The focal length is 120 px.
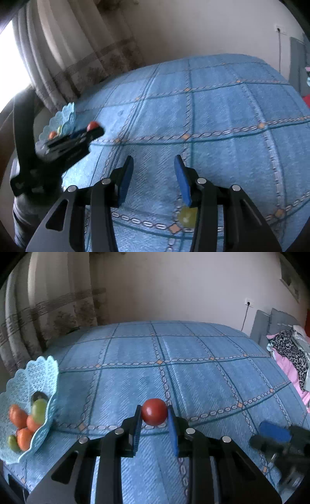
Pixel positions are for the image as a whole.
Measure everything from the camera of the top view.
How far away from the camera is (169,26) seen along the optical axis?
0.743 metres

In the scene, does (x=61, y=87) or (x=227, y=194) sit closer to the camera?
(x=227, y=194)

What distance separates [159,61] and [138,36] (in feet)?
1.073

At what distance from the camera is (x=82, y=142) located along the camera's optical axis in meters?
0.124

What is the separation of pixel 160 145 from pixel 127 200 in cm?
9.5

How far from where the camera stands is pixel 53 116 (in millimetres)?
343

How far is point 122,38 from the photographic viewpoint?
0.833 m

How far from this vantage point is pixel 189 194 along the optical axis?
68mm

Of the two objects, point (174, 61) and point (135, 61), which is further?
point (135, 61)

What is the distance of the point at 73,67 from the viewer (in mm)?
439

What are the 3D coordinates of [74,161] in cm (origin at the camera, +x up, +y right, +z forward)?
(-3.7, -8.8, 10.8)

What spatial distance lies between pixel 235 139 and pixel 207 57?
37.9cm

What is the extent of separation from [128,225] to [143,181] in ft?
0.214

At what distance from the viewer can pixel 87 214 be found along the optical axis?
121mm

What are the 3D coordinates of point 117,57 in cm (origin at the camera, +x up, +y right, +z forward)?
(49.1, -25.7, 70.6)

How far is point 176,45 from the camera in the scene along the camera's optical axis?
2.856ft

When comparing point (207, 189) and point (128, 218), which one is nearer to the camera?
point (207, 189)

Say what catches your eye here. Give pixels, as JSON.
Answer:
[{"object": "window", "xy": [11, 64]}]
